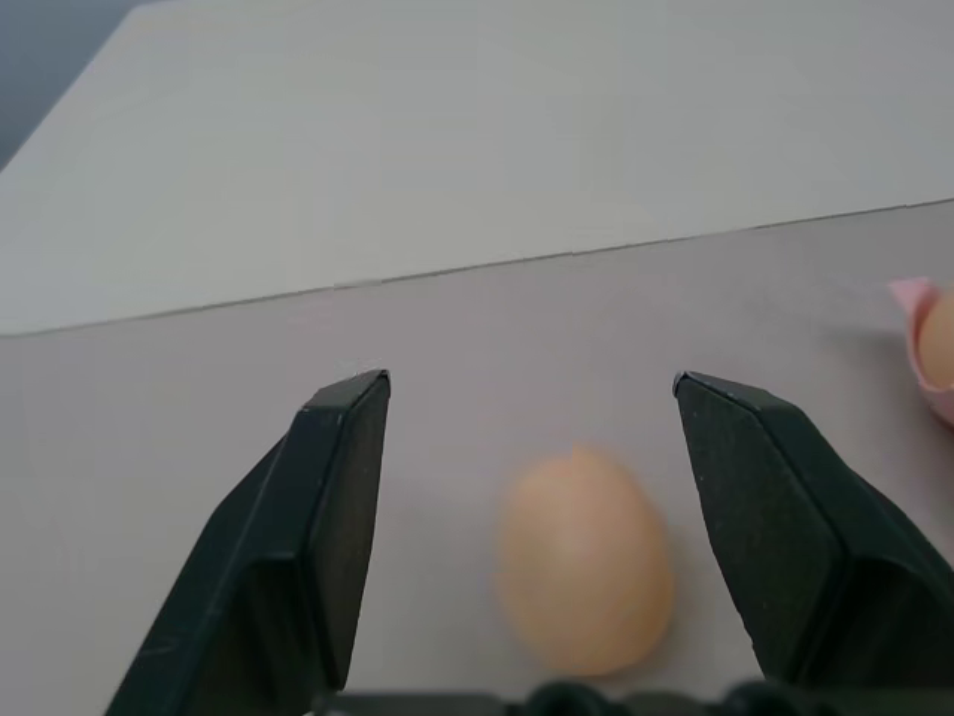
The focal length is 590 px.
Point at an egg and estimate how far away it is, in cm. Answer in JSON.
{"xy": [582, 561], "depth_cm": 11.5}
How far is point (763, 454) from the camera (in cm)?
7.3
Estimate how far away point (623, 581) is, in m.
0.11
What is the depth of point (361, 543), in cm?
7.8
